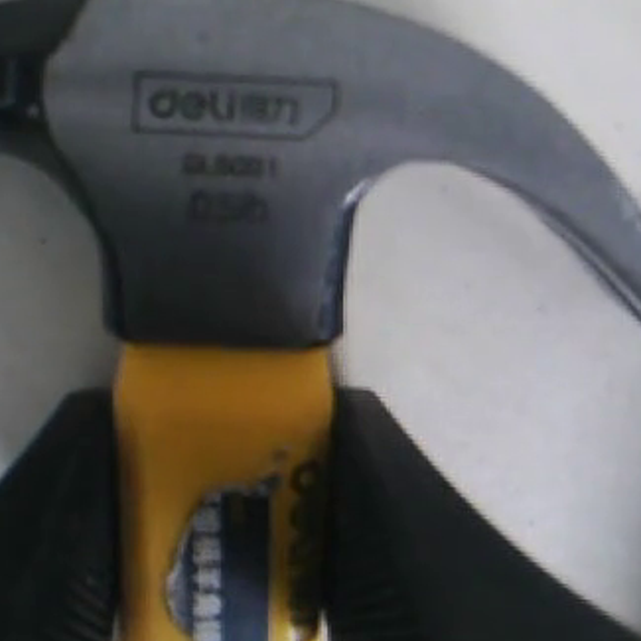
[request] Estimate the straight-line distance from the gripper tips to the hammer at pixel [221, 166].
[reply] 4.1cm
